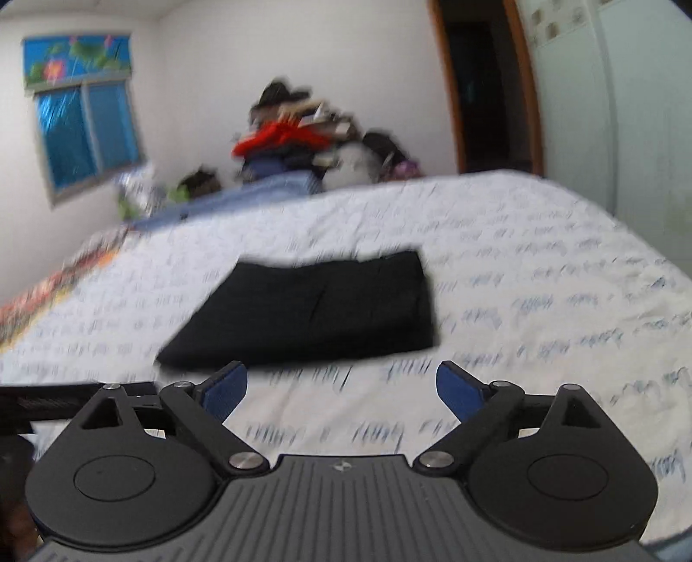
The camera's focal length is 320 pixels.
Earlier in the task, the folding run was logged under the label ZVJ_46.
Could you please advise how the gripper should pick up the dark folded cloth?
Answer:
Pinch an edge gently and lift slowly.
Check whether the distance from the camera to point (x=73, y=298) exceeds 4.4 ft.
Answer:
no
Let me know the depth of point (x=212, y=67).
Answer:
8.0 ft
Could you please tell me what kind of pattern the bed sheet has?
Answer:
The white sheet has rows of small bluish-grey marks that look like handwriting.
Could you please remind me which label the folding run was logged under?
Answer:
ZVJ_46
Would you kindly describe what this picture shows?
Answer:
A gripper faces a bed with a dark folded cloth on a white patterned sheet, with a pile of clothes, a window and a doorway in the background.
From where this photo was taken, how far away is the red garment at (x=280, y=134)?
Answer:
6.6 ft
